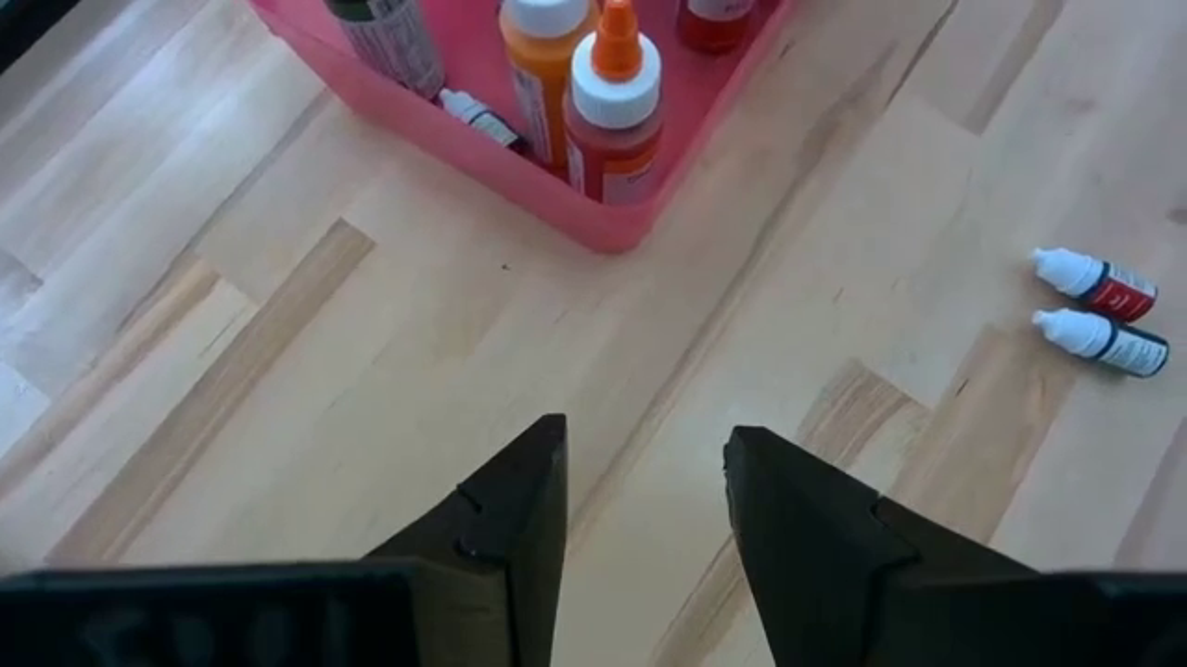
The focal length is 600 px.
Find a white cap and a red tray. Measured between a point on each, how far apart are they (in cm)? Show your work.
White cap: pixel (616, 104), depth ≈ 17.6 cm
Red tray: pixel (701, 76), depth ≈ 28.6 cm
Offset across the image ≈ 7.2 cm
Depth offset = 28.6 − 17.6 = 11.0 cm
Total distance = √(offset across the image² + depth offset²) = √(7.2² + 11.0²) = 13.1 cm
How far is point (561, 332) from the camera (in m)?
0.259
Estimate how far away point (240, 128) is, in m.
0.281
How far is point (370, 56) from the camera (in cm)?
24.1
